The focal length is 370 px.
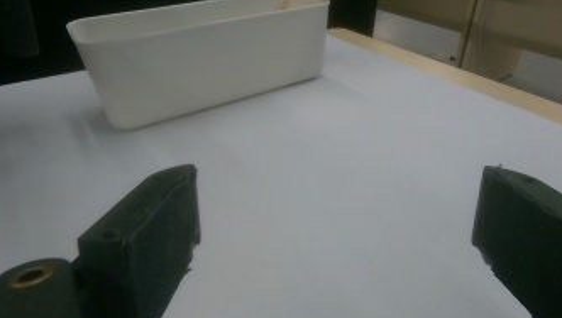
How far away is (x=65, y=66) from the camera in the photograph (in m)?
0.887

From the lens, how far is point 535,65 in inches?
78.06

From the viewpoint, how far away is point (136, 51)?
1.134 feet

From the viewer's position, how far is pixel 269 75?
0.431 meters

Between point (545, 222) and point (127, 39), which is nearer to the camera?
point (545, 222)

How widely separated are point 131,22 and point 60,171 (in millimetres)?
185

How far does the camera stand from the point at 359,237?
256 mm

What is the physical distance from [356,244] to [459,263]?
68 mm

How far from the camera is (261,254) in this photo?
249mm

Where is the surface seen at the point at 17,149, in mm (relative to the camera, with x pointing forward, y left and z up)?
(364, 250, 9)

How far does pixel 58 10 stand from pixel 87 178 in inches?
26.69

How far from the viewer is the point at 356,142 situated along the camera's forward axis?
1.159 feet

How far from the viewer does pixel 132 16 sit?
0.415 meters

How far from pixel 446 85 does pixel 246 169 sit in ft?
0.937

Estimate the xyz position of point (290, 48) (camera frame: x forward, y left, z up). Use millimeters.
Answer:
(425, -11, 128)

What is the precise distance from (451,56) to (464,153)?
5.526 feet

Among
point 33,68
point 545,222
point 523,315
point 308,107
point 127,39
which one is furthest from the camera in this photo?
point 33,68

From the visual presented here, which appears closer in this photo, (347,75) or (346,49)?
(347,75)

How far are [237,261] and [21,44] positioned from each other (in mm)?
261

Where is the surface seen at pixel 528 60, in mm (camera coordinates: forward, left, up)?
(1977, -1392, 557)

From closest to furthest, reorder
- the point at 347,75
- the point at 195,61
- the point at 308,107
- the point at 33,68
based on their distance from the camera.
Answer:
1. the point at 195,61
2. the point at 308,107
3. the point at 347,75
4. the point at 33,68

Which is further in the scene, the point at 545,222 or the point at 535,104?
the point at 535,104

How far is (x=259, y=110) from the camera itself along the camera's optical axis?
1.349ft
